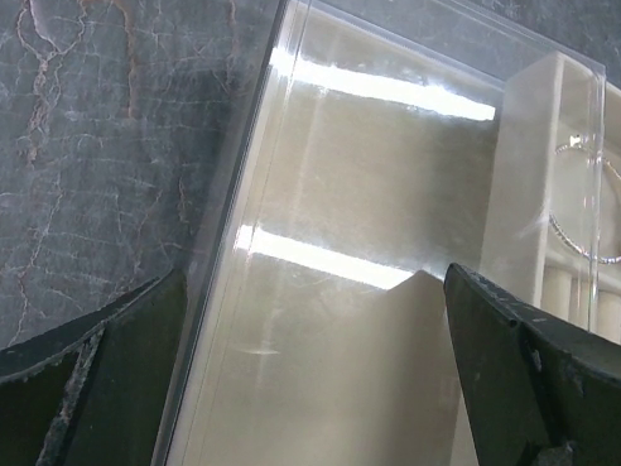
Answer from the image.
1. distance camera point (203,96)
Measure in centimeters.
24.9 centimeters.
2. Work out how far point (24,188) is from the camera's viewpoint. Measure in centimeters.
21.3 centimeters.
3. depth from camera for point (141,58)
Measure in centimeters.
24.2 centimeters.
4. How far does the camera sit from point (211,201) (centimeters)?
24.0 centimeters.
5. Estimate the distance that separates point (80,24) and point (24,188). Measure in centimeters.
8.5 centimeters.
